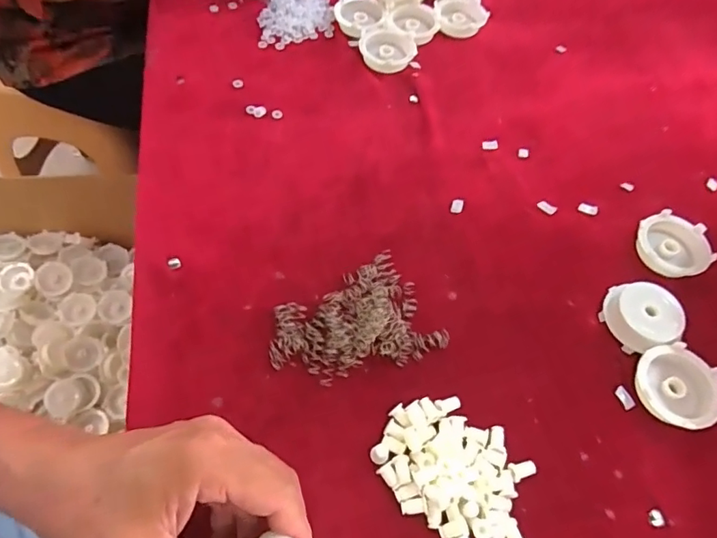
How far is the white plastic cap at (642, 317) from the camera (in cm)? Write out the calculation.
Edge pixels: (599, 317), (686, 317)
True span ≈ 6.7 cm
Span in pixels = 686 - 599 = 87 px
Focal length ≈ 500 px
Depth = focal length * true span / span in pixels = 500 * 6.7 / 87 = 38.5 cm
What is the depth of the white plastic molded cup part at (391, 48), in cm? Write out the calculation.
Edge pixels: (359, 50), (417, 50)
True span ≈ 6.2 cm
Span in pixels = 417 - 359 = 58 px
Depth = focal length * true span / span in pixels = 500 * 6.2 / 58 = 53.4 cm
